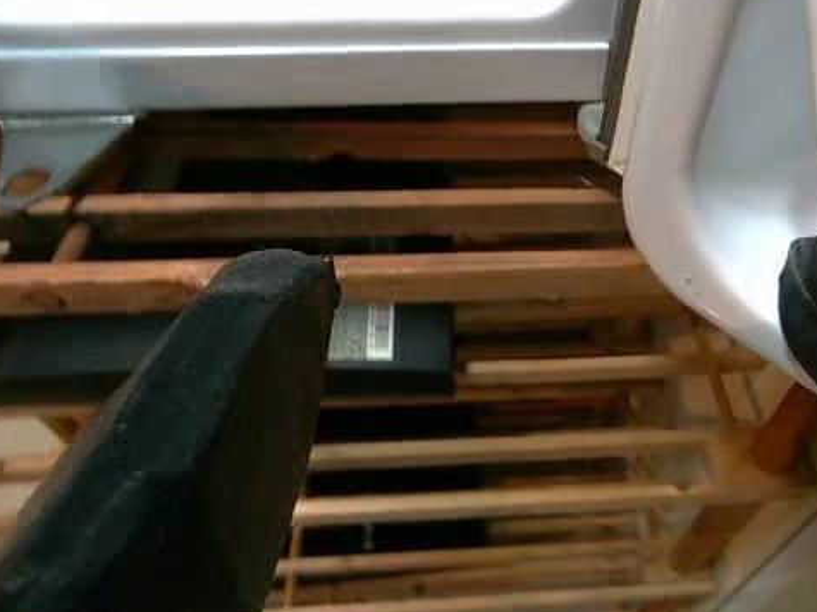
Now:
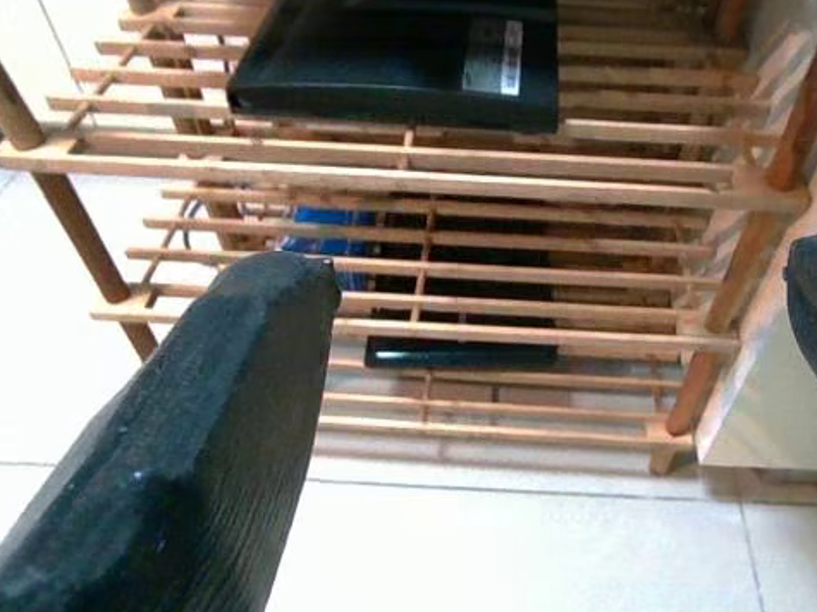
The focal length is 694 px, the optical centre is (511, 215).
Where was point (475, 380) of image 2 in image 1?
[390, 574]
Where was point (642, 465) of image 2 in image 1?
out of view
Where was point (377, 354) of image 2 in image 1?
hidden
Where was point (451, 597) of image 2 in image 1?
out of view
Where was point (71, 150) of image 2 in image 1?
out of view
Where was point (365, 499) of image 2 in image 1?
out of view
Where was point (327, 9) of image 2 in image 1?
hidden
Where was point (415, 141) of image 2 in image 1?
hidden
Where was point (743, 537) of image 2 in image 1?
out of view
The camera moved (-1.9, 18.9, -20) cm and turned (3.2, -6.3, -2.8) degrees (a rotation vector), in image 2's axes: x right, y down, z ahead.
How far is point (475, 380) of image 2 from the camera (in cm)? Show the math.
Same point in image 1: (390, 574)
Lens distortion: small
With the camera's turn undone = (390, 574) rotated by (-3.2, 6.3, 2.8) degrees = (446, 614)
Parallax in y = 614 - 380 = 234 px
Pixels from centre = 614 - 215 = 399 px
Depth = (focal length × move down - pixels from centre × move ahead) / parallax = (694 × 18.9 - 399 × (-20)) / 234 = (13116.6 - (-7980)) / 234 = 21096.6 / 234 = 90.2 cm
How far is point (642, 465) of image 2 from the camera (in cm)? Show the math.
Same point in image 1: out of view, so can't triangulate
Estimated depth ≈ 86.1 cm
